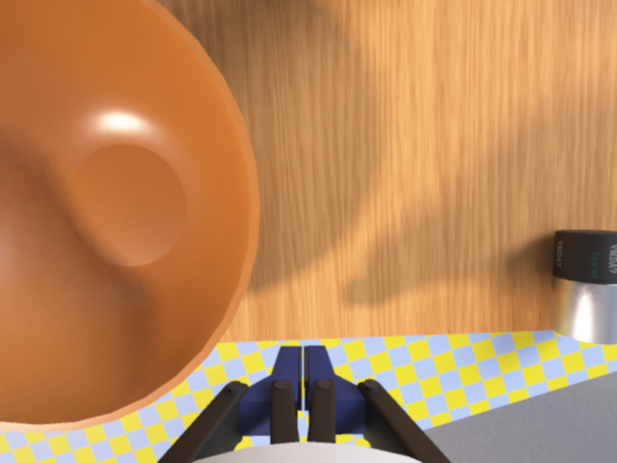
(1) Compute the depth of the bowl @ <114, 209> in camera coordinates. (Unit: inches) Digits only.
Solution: 5.9
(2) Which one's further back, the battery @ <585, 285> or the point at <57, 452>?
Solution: point at <57, 452>
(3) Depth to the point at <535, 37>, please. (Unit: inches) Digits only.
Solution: 5.7
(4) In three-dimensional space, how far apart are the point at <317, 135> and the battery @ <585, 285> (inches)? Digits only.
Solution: 5.6
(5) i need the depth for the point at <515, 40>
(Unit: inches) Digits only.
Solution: 5.7
